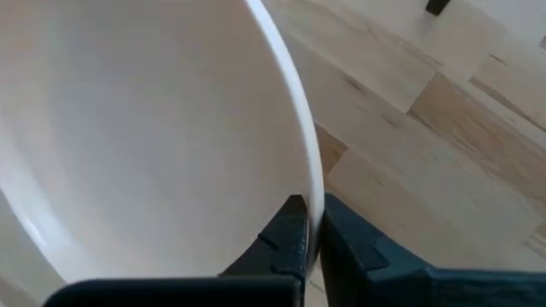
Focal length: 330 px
(1) Order point (354,274) and point (476,139) by distance to the camera: which is closest?
a: point (354,274)
b: point (476,139)
Solution: a
(2) Order point (243,148) and point (300,44) by distance to the camera: which is closest?
a: point (300,44)
b: point (243,148)
Solution: b
(3) Order point (40,67) and point (451,170) by distance to the camera: which is closest?
a: point (40,67)
b: point (451,170)
Solution: a
(4) please estimate depth for point (451,192)
a: 2088 mm
b: 233 mm
c: 1006 mm
d: 484 mm
Solution: b
